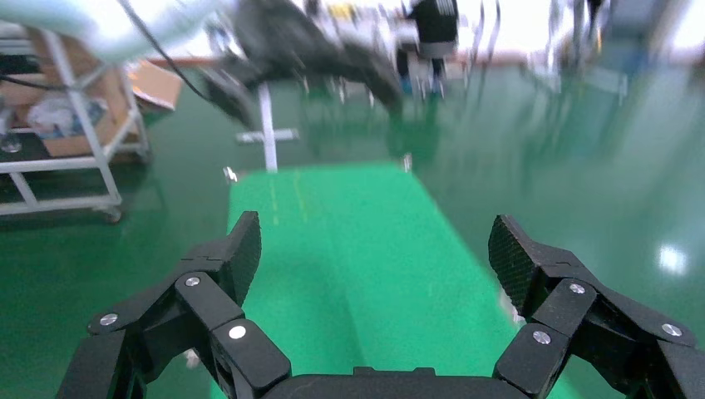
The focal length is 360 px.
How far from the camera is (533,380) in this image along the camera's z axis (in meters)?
0.074

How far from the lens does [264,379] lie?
7.3 cm
